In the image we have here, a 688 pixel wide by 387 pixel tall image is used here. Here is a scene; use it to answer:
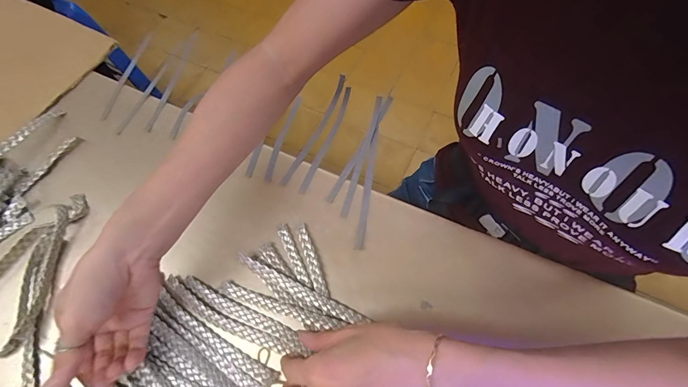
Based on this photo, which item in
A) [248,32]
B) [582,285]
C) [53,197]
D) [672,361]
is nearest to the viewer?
[672,361]

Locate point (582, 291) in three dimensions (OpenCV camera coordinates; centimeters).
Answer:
(25.1, 10.3, 35.1)

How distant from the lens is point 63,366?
247 mm

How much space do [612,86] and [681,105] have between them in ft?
0.152

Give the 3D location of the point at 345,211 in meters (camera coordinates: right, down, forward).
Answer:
(0.001, 0.021, 0.393)

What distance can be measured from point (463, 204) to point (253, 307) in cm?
27.5

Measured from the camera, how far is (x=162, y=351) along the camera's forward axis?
0.325 metres

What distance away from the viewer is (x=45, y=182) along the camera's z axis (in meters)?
0.407

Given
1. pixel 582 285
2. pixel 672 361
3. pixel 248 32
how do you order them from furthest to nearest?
1. pixel 248 32
2. pixel 582 285
3. pixel 672 361

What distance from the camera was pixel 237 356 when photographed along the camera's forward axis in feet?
1.076

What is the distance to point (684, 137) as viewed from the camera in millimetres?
240

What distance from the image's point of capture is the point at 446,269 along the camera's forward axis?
361mm

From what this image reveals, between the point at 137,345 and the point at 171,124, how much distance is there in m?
0.275

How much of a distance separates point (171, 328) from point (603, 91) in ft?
1.479

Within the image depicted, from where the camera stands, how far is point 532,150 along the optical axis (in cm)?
23.4

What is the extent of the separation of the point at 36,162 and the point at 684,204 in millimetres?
626

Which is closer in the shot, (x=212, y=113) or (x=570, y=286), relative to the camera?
(x=212, y=113)

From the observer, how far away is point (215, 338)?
0.335m

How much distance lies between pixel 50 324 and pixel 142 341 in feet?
0.453

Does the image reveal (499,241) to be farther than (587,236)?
Yes

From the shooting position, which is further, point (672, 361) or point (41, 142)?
point (41, 142)

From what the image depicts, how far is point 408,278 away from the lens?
0.359 m

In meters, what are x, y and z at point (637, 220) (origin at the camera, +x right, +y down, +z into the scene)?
(0.178, 0.017, 0.203)
